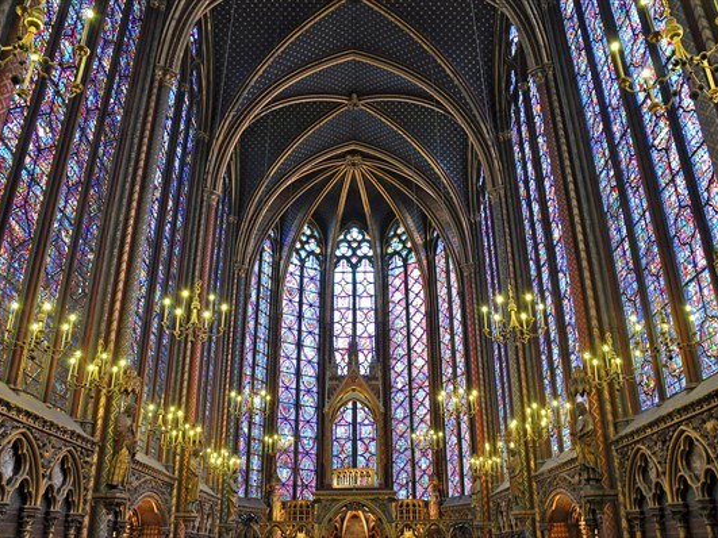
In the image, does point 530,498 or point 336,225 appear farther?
point 336,225

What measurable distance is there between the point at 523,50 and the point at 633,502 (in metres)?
13.3

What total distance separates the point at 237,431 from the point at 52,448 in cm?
1585

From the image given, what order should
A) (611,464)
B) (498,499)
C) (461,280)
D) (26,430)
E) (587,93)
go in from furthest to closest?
(461,280) → (498,499) → (587,93) → (611,464) → (26,430)

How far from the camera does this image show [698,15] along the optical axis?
9885 mm

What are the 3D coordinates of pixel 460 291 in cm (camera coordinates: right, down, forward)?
(452, 99, 2959)

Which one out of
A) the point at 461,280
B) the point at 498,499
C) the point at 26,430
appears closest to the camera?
the point at 26,430

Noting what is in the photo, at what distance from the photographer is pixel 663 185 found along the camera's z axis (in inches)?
494

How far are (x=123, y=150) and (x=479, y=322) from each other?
15.6 metres

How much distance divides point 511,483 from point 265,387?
13750 mm

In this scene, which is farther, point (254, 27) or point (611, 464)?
point (254, 27)

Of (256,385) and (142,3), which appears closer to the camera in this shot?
(142,3)

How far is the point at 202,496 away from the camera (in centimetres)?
2077

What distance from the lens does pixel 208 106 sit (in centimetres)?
2343

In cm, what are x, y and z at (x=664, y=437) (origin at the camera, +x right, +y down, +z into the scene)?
(517, 285, 1125)

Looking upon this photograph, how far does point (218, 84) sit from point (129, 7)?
23.4ft

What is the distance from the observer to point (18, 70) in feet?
32.7

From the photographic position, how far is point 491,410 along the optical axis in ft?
81.7

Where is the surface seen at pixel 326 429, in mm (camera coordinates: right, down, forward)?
(-1439, 7103, 29399)

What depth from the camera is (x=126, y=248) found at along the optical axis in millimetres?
14919

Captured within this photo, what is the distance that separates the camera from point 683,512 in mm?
10754

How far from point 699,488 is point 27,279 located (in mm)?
11572

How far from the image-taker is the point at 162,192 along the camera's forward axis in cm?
1878
